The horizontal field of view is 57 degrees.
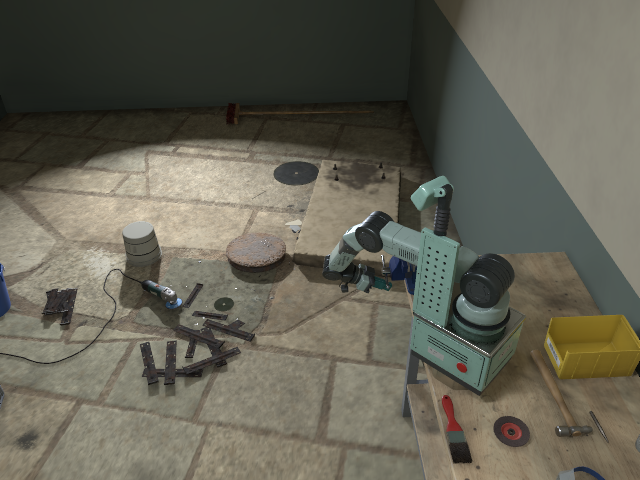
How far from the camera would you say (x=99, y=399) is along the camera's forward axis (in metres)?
2.904

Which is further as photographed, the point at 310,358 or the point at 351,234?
the point at 310,358

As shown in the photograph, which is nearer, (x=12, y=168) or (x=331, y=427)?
(x=331, y=427)

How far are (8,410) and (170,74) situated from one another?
337.5 cm

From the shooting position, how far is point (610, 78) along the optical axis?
1.954 meters

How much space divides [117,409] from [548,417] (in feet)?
6.591

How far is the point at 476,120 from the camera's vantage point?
135.13 inches

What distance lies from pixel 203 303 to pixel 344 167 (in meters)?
1.602

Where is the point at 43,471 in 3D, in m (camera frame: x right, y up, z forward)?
(-1.210, -1.013, 2.599)

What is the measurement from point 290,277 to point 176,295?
0.680 m

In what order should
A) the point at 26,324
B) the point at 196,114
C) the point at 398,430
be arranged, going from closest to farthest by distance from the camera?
the point at 398,430, the point at 26,324, the point at 196,114

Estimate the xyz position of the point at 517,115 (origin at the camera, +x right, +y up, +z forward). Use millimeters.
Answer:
(928, 585, 2791)

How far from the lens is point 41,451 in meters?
2.677

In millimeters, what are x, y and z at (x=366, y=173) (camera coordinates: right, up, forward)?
(341, 488, 4361)

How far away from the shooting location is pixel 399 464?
2.604 m

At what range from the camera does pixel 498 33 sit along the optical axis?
3006 mm

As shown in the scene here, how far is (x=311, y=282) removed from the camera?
356.0 cm

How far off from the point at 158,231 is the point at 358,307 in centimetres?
150.1

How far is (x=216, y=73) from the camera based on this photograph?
209.96 inches

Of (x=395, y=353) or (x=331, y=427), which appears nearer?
(x=331, y=427)

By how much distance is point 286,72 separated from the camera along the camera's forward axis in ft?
17.580

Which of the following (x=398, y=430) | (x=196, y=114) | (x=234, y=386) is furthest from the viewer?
(x=196, y=114)

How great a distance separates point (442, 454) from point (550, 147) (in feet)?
4.328
